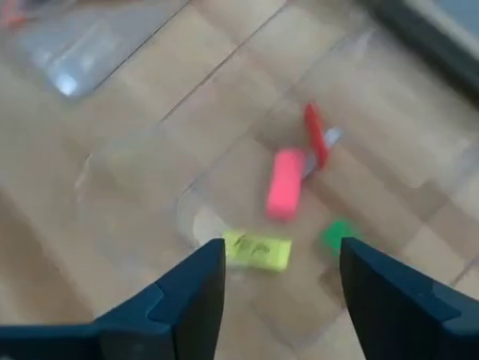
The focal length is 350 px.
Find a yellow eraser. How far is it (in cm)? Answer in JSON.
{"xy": [258, 251], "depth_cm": 25.0}
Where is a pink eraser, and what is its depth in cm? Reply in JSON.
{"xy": [285, 185], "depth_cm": 25.9}
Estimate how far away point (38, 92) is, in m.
0.293
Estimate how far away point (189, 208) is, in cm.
26.6
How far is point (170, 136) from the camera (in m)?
0.279
